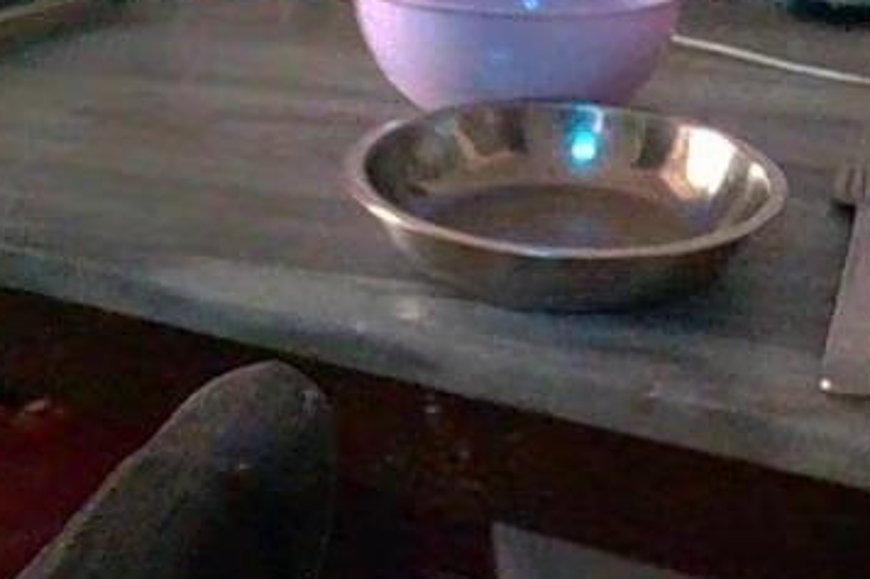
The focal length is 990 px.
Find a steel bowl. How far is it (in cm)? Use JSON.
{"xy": [533, 203], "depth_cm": 35.5}
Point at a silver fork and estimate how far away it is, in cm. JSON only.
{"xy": [854, 367], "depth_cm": 26.6}
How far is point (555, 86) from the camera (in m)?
0.389
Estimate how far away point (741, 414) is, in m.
0.258
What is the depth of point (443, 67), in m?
0.378
